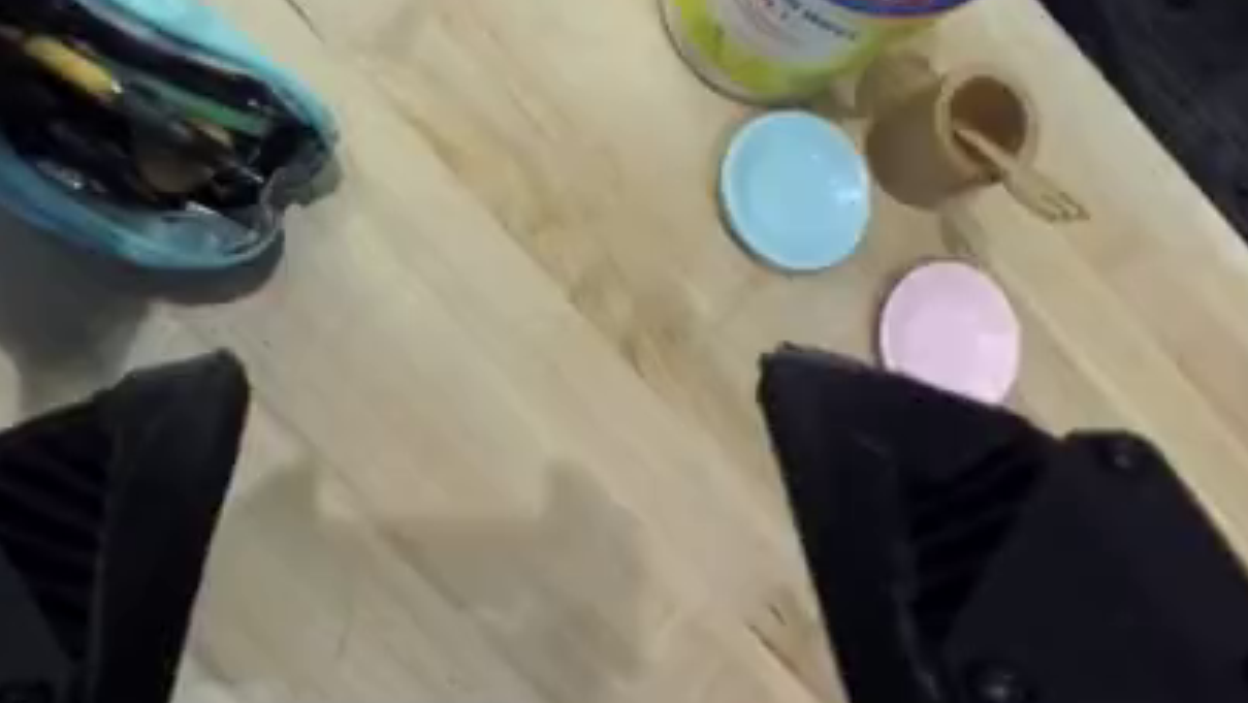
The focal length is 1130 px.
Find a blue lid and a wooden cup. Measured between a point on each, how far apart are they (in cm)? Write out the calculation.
Blue lid: at (797, 174), depth ~ 55.6 cm
Wooden cup: at (921, 100), depth ~ 54.2 cm
Gap in the image plane ~ 6.5 cm
Depth gap = 55.6 - 54.2 = 1.4 cm
Total distance = sqrt(gap in the image plane**2 + depth gap**2) = sqrt(6.5**2 + 1.4**2) = 6.6 cm
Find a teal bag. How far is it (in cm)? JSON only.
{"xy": [162, 240], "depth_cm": 41.9}
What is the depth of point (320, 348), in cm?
50.0
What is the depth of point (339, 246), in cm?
50.7
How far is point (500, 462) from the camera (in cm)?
51.3
